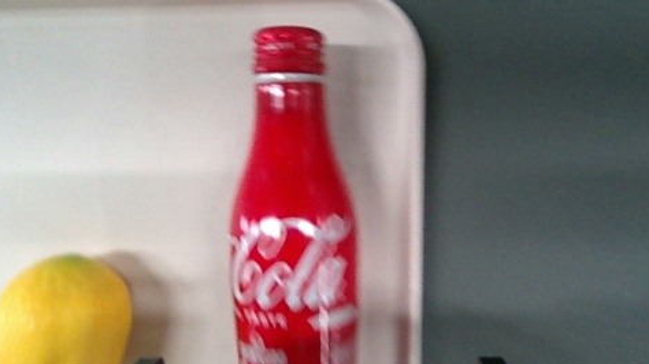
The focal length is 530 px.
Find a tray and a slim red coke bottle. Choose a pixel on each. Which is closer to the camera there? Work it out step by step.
Tray: pixel (78, 121), depth ≈ 24.5 cm
Slim red coke bottle: pixel (292, 226), depth ≈ 19.6 cm
Depths: 19.6 < 24.5
Answer: slim red coke bottle
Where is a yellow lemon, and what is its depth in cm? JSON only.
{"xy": [60, 323], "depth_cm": 21.0}
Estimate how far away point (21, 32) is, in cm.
24.3
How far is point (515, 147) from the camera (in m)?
0.235
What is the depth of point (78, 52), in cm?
24.2
